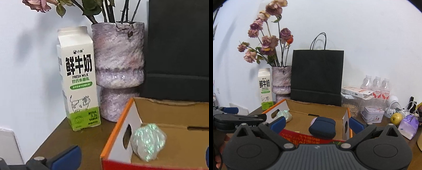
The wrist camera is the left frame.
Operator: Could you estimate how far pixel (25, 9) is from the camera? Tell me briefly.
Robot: About 59.7 cm from the camera.
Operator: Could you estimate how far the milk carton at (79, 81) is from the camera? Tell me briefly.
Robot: About 43.3 cm from the camera.
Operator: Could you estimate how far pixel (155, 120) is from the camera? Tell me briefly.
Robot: About 44.7 cm from the camera.
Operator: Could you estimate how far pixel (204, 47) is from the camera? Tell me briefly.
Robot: About 37.9 cm from the camera.
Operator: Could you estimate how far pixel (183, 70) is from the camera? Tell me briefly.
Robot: About 40.9 cm from the camera.
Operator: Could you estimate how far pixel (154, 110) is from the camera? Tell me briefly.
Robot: About 43.9 cm from the camera.
